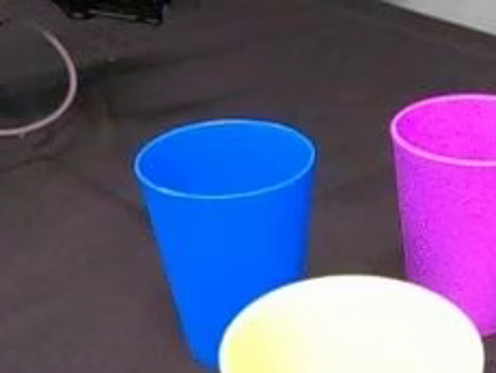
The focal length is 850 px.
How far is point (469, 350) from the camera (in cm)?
20.5
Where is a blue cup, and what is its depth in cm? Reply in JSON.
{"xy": [203, 173], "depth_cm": 32.9}
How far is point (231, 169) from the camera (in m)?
0.332
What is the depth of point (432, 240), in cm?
31.6
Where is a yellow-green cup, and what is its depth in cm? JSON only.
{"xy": [348, 371], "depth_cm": 23.7}
